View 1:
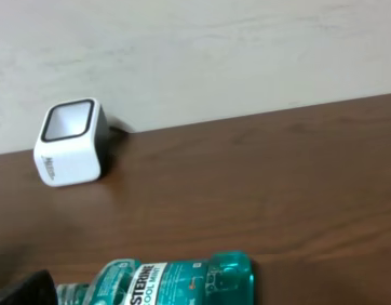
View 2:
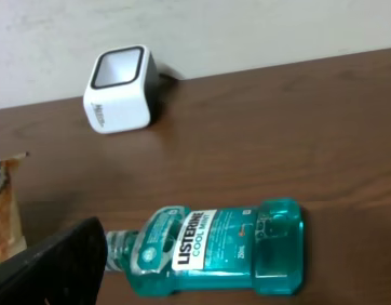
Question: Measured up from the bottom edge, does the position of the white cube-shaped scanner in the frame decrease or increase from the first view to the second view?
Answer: increase

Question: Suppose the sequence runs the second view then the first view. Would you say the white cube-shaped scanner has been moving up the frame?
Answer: no

